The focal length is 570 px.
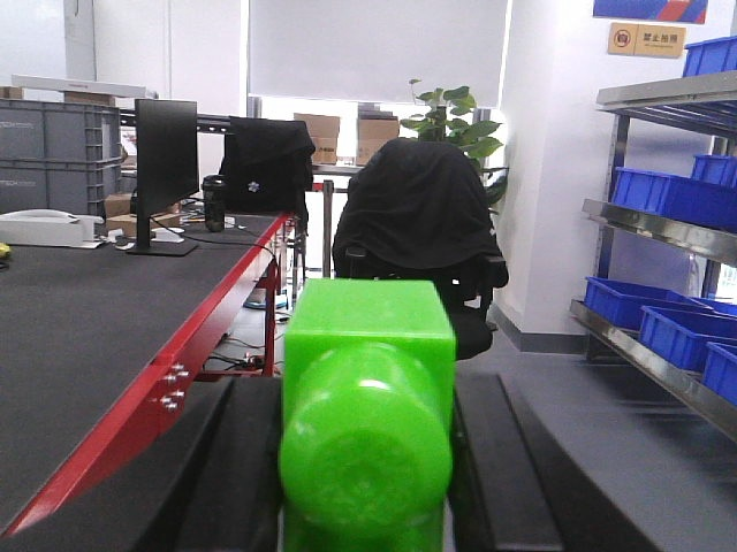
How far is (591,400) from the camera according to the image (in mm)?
2522

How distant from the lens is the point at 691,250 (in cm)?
208.7

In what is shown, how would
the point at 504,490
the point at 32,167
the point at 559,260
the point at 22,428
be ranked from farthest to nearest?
the point at 559,260
the point at 32,167
the point at 22,428
the point at 504,490

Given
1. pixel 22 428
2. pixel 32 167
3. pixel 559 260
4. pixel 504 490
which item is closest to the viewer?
pixel 504 490

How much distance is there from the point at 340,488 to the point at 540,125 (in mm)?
2973

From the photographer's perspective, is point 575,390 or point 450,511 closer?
point 450,511

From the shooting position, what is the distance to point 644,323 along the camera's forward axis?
2.36m

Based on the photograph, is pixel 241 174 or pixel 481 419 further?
pixel 241 174

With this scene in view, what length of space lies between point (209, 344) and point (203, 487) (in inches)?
47.08

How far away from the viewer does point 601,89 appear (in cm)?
260.9

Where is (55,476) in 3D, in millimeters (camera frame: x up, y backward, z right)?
(-247, -680, -326)

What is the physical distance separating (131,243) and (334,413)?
189.1cm

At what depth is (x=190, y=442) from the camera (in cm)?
9.2

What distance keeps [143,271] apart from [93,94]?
3.477 ft

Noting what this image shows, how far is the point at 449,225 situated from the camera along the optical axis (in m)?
2.35

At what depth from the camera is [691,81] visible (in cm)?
203.6

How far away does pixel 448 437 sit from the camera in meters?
0.09

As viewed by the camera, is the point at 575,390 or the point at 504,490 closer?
the point at 504,490

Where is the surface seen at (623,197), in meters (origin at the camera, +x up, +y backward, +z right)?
(0.210, -2.444, 1.059)

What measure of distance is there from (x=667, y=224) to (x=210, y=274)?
1.61 metres

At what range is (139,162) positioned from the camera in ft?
4.79

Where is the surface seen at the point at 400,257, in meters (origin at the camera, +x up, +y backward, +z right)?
(-0.025, -2.296, 0.170)

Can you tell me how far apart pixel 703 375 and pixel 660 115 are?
112.2 cm
